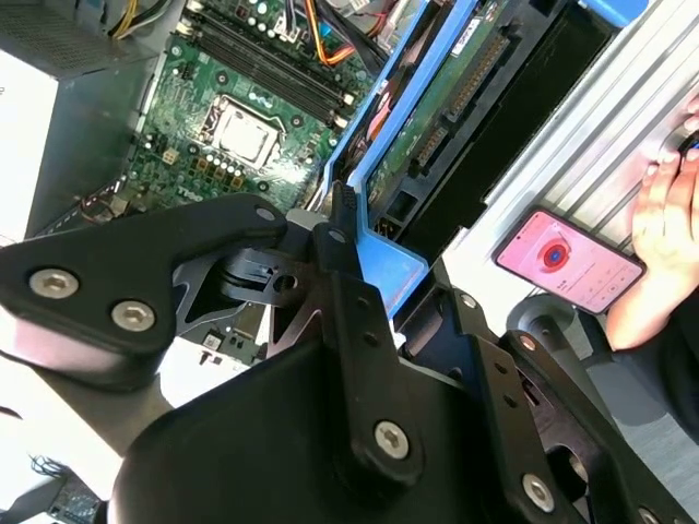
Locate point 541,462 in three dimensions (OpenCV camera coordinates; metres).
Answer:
(0.033, 0.035, 0.074)

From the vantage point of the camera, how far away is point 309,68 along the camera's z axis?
37.1 centimetres

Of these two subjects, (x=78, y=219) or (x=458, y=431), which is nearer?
(x=458, y=431)

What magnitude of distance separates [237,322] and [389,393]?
34.5 centimetres

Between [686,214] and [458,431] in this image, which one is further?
[686,214]

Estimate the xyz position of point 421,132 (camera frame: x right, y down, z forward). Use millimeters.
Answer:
(22, -38, 128)

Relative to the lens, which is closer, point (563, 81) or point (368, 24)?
point (563, 81)

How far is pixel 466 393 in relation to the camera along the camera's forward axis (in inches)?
3.56

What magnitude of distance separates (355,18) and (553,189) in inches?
10.42

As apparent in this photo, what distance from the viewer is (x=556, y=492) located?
0.228 feet

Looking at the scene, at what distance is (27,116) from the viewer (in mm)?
266

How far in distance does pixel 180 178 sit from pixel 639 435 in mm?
2344

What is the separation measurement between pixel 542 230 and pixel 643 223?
0.099m

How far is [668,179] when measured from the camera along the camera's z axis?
1.336 feet

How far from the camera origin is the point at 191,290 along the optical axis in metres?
0.092

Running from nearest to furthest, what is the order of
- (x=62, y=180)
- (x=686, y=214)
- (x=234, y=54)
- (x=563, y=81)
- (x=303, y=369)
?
(x=303, y=369), (x=563, y=81), (x=62, y=180), (x=234, y=54), (x=686, y=214)

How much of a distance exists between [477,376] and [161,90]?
403 mm

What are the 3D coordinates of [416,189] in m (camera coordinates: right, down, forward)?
(0.021, -0.021, 0.130)

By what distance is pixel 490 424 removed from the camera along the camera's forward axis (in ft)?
0.254

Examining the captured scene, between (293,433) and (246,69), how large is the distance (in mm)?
374

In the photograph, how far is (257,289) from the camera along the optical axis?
0.107 metres

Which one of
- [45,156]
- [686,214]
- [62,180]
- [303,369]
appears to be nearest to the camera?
[303,369]

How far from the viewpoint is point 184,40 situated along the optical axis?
366 mm
